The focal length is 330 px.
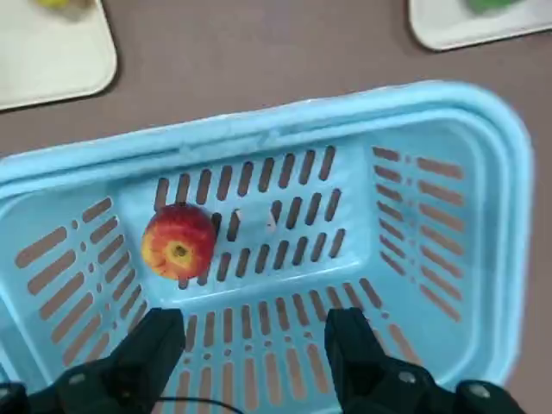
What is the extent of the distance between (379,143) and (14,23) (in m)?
0.33

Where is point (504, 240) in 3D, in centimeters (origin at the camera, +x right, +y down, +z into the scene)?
(13.5, 1.8, 19.8)

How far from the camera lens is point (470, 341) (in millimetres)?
241

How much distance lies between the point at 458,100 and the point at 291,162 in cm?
19.5

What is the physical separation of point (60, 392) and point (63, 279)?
0.18 metres

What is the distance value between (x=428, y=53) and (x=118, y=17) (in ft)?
0.95

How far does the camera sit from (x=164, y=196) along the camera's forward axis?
1.125 feet

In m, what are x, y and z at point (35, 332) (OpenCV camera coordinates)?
(-0.152, 0.076, 0.207)

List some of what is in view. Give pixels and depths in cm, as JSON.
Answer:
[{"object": "basket", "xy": [345, 107], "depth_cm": 16.1}]

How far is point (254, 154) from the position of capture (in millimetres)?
339

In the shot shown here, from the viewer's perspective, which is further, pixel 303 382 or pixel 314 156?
pixel 314 156

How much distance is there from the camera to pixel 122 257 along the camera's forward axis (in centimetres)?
33.0

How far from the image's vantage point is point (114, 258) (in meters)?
0.31

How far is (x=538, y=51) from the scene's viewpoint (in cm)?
33.7

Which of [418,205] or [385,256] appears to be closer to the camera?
[418,205]

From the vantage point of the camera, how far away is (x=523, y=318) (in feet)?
1.46

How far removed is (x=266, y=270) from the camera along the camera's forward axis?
0.38m

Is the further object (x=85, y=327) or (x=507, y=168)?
(x=85, y=327)
